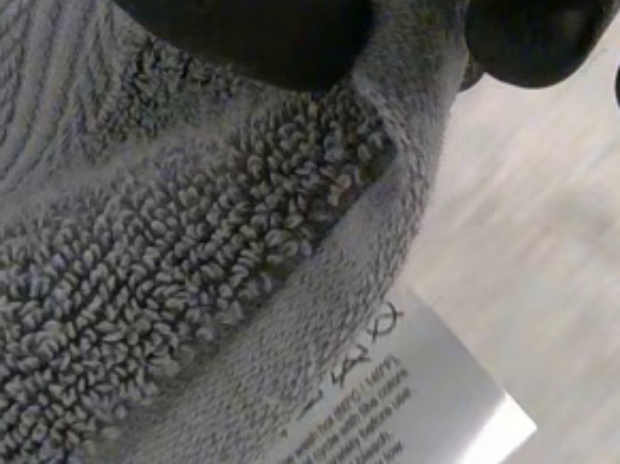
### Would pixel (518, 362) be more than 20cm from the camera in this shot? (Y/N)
Y

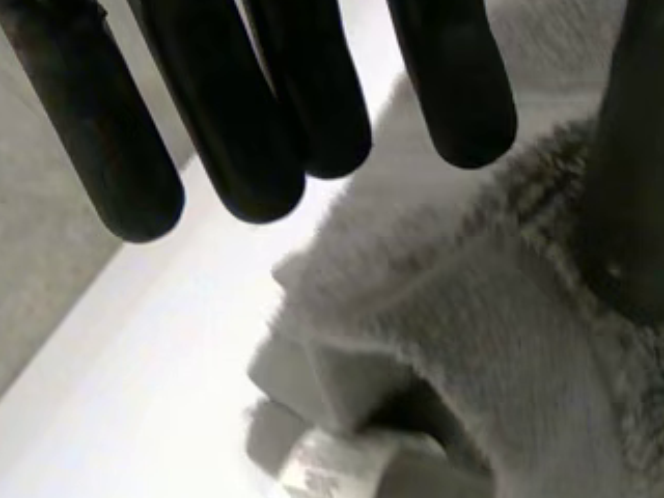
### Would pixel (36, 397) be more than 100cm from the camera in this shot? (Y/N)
N

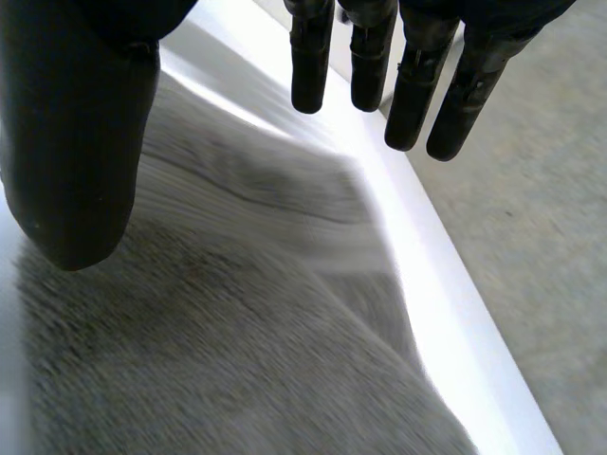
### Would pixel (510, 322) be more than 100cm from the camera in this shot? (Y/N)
N

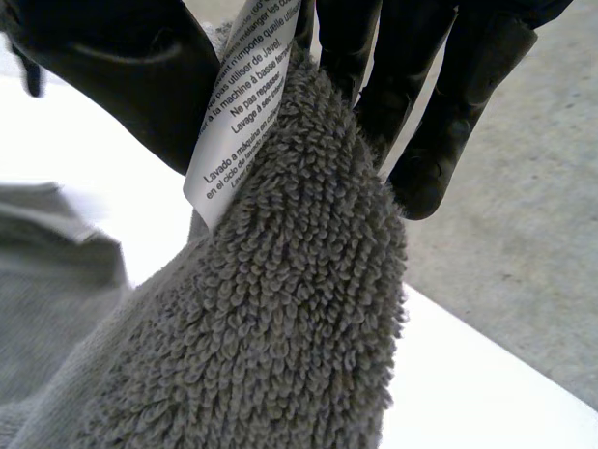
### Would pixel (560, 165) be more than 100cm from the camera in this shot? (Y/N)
N

